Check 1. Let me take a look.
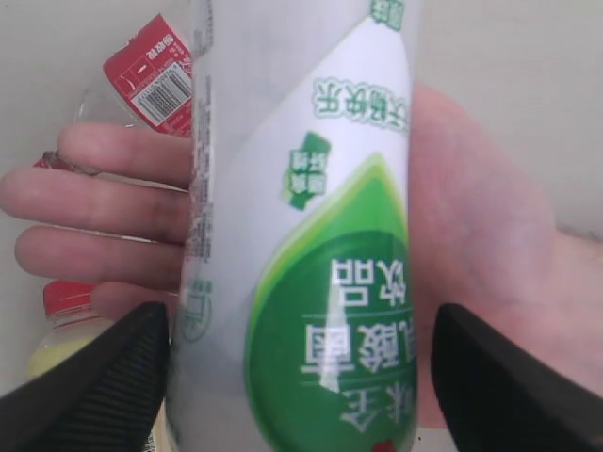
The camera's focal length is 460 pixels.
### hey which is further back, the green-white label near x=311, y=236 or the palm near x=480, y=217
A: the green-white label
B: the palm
B

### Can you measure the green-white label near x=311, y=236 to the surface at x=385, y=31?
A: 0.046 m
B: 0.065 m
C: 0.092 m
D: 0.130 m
A

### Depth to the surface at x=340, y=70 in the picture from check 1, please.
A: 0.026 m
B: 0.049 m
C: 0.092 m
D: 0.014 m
C

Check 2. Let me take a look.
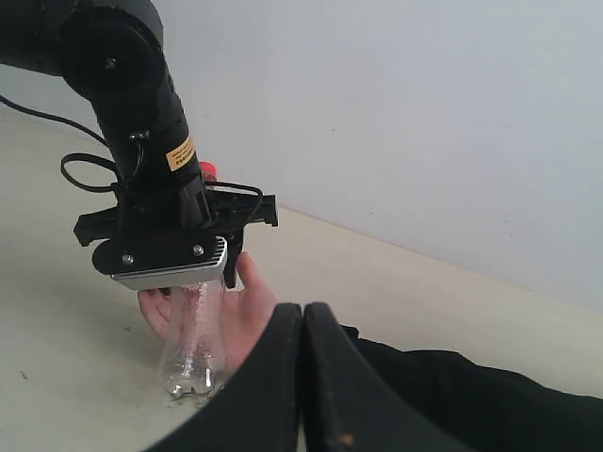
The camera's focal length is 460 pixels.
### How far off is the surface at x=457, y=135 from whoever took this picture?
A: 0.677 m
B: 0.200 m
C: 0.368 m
A

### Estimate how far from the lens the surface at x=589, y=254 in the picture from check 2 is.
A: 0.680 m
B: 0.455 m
A

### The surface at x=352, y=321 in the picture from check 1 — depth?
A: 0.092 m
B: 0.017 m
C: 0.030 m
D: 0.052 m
A

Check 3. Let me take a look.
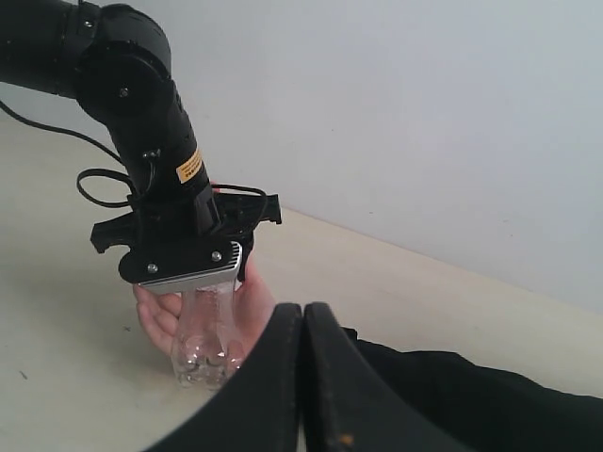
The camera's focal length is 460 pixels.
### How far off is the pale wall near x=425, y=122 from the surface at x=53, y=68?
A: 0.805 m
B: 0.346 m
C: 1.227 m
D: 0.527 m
D

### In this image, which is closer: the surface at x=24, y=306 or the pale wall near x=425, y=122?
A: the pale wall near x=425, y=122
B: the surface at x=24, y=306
B

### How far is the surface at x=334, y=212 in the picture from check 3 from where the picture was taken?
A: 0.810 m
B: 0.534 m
A

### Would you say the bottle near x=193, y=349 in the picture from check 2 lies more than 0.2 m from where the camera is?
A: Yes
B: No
A

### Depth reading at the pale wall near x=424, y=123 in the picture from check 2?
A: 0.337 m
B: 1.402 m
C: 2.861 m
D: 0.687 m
D

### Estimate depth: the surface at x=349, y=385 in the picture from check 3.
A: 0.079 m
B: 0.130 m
A

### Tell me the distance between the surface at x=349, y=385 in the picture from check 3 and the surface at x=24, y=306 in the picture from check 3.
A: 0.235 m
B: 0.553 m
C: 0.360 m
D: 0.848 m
B

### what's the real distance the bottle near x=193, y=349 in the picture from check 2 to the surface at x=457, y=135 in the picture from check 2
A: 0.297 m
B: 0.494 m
B

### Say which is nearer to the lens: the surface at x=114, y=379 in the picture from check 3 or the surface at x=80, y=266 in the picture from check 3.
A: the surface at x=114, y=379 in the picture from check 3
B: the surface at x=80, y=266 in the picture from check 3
A

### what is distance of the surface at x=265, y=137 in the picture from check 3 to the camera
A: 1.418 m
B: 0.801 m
B

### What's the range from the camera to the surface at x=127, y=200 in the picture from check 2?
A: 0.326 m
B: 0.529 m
A

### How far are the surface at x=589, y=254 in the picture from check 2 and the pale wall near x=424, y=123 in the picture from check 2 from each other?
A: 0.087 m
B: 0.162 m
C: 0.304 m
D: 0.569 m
C

